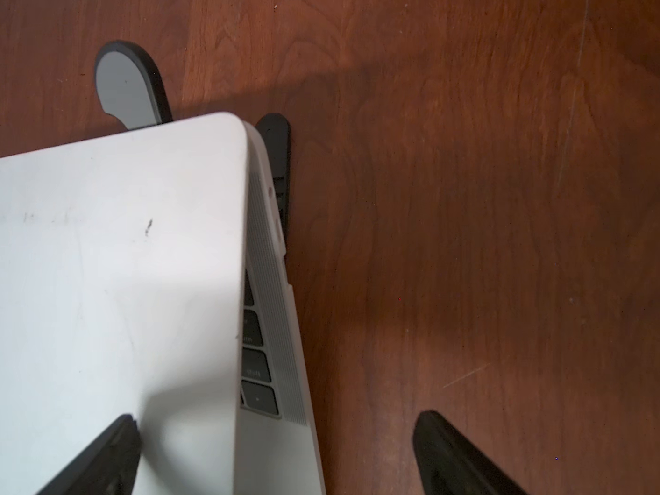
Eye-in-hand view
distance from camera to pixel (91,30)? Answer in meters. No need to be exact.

Approximately 0.34m.

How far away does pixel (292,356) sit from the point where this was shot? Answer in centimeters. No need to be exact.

The depth is 13cm.

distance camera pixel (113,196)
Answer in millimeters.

Looks like 102mm.

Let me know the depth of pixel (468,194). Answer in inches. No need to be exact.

Around 7in.

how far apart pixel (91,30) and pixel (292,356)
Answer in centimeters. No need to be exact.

Straight line: 45cm.

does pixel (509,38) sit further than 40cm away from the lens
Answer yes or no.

No.

